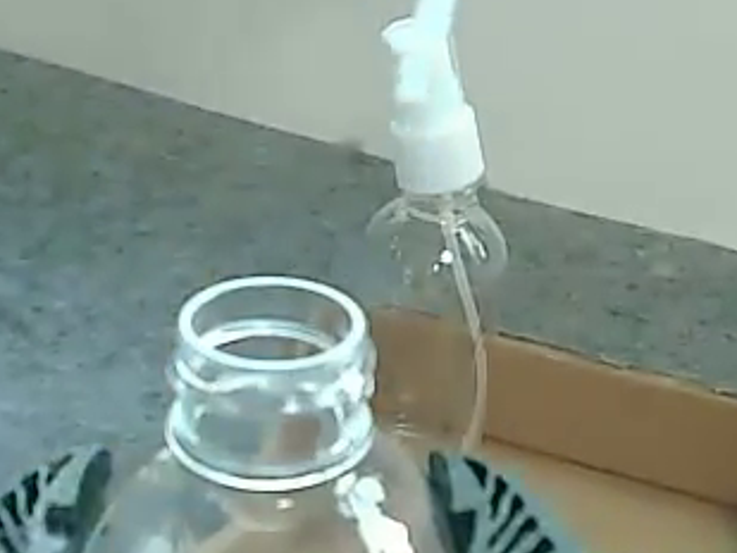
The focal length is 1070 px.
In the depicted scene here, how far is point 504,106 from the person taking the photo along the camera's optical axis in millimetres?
490

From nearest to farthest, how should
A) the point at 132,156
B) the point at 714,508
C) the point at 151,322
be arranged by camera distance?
1. the point at 714,508
2. the point at 151,322
3. the point at 132,156

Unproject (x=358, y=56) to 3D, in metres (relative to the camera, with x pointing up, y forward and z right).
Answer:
(0.105, 0.512, -0.005)

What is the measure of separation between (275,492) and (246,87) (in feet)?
1.54

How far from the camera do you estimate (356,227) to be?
47.1 cm

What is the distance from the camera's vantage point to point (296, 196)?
49.0cm

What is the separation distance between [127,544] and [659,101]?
15.65 inches

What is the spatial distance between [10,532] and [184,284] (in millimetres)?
331

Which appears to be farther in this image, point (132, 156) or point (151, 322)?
point (132, 156)

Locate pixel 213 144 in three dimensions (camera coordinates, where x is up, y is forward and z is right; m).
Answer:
(0.066, 0.529, -0.077)

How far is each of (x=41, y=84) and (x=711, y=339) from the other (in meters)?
0.37

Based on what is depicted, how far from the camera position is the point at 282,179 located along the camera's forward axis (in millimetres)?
502

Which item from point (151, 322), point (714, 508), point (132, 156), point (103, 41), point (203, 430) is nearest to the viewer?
point (203, 430)

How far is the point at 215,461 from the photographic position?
0.10 meters

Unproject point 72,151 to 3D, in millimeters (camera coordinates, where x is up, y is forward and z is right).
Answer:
(61, 511, -143)

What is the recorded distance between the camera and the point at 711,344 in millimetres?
417

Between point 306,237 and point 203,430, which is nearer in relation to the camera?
point 203,430

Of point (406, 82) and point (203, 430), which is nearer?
point (203, 430)

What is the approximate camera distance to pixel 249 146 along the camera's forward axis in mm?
529

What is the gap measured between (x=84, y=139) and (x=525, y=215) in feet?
0.71

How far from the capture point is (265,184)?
0.50 meters

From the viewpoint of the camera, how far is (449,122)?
272mm

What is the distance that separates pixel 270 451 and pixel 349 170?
425 millimetres
